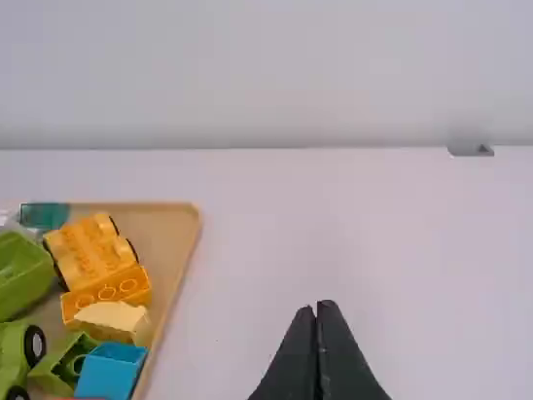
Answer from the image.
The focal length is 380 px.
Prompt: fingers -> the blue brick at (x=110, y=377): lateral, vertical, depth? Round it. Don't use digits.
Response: Thirteen centimetres left; fourteen centimetres down; nine centimetres forward

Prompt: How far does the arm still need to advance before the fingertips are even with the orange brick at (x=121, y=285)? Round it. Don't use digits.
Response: Seventeen centimetres

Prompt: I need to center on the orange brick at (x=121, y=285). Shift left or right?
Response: Left

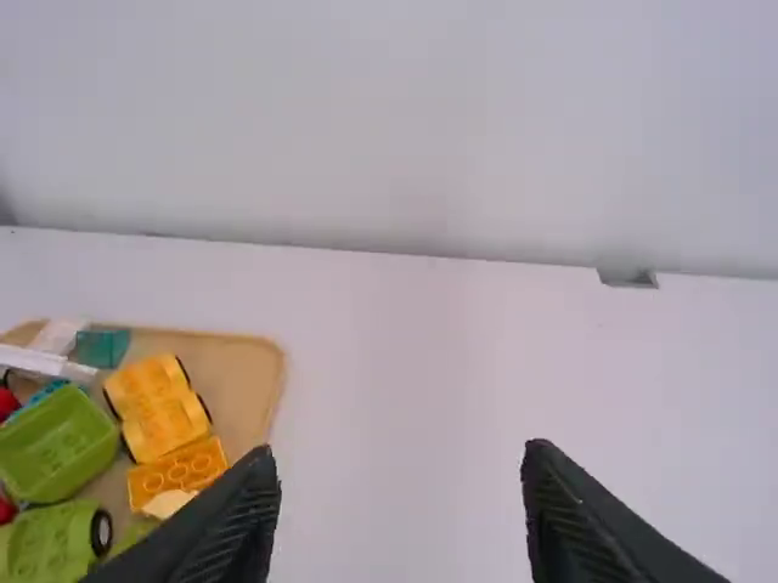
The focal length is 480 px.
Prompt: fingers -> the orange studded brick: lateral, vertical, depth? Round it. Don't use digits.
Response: Sixteen centimetres left; nineteen centimetres down; seventeen centimetres forward

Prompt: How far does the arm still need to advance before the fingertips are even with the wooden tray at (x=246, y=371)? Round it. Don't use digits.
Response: Twenty-eight centimetres

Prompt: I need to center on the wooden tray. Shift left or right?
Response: Left

